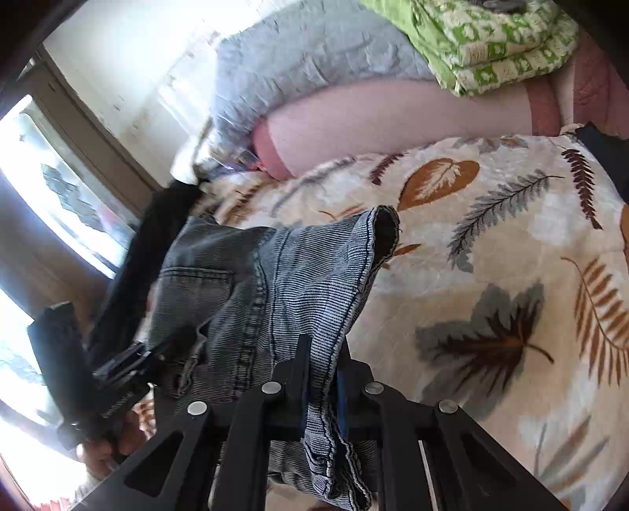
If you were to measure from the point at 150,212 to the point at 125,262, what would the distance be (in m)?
0.17

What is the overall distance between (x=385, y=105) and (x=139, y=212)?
1.22 metres

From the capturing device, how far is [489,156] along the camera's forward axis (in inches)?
11.52

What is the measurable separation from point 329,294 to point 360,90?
47.5 centimetres

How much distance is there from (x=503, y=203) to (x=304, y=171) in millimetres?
460

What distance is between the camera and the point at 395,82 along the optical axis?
0.34m

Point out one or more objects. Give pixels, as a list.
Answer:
- window (47,197)

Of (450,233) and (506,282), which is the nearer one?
(506,282)

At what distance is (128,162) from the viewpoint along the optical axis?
86.5 cm

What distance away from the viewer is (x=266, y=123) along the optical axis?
1.719ft

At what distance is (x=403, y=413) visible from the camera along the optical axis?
0.06 meters

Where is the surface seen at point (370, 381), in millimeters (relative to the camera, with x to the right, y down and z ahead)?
(20, 40, 83)

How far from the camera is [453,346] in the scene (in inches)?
7.62

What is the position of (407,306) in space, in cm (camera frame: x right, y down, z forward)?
(9.4, 3.2, 23.9)

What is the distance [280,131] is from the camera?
1.694 feet

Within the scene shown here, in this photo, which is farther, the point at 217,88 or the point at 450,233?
the point at 217,88

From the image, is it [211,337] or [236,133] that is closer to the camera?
[211,337]

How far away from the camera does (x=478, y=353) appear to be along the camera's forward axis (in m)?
0.18
